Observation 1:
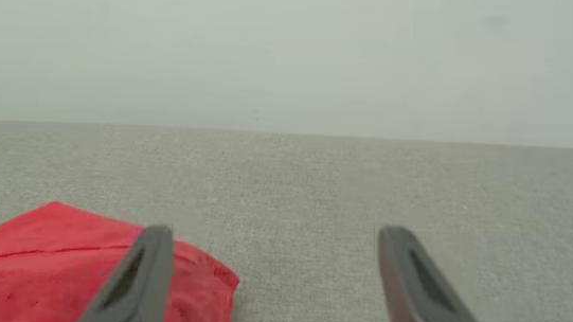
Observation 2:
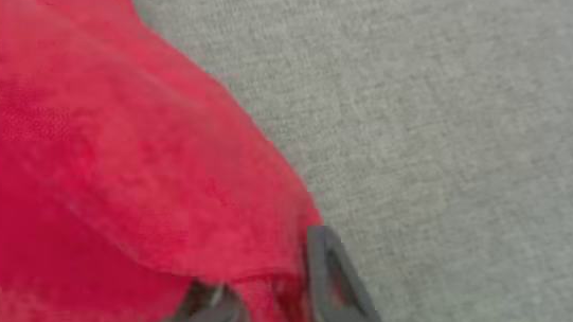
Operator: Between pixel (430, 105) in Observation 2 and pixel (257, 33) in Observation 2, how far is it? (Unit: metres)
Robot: Approx. 0.052 m
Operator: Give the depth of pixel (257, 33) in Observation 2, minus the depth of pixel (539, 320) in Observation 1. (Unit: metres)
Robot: -0.134 m
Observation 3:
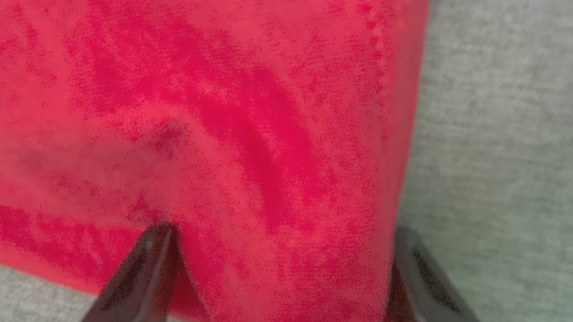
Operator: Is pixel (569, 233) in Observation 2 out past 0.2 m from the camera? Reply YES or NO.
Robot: NO
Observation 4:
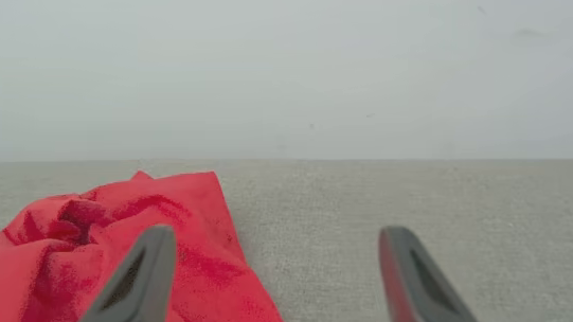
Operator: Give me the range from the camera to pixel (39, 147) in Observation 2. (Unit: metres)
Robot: Approx. 0.105 m
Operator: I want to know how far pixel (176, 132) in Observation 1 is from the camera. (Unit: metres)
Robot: Approx. 0.495 m
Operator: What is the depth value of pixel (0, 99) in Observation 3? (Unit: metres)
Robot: Approx. 0.106 m
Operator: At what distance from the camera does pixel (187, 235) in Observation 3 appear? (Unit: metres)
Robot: Approx. 0.106 m
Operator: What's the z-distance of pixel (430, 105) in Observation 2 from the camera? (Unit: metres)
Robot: Approx. 0.143 m
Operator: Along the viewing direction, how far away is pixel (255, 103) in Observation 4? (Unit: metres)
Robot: Approx. 0.632 m
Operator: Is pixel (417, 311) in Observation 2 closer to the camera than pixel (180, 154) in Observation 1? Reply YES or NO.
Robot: YES
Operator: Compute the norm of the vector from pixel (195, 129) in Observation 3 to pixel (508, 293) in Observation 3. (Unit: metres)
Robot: Approx. 0.072 m
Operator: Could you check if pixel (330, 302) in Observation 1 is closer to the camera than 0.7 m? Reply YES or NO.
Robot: YES
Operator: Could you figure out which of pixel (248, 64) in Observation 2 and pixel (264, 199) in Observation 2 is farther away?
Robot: Pixel (248, 64) in Observation 2
